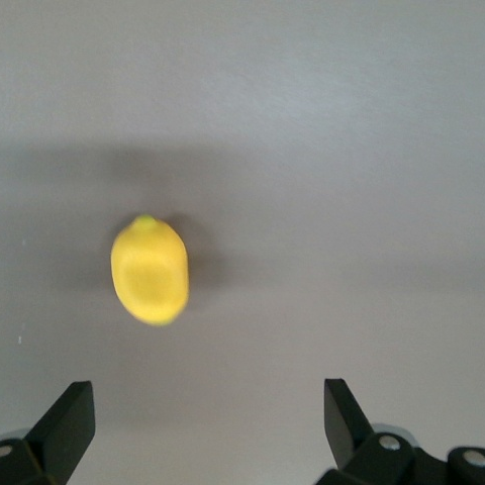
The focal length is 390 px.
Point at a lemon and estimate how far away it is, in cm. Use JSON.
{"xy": [148, 252], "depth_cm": 30.1}
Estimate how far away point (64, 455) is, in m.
0.123
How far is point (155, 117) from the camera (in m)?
0.317
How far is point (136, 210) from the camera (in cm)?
33.8
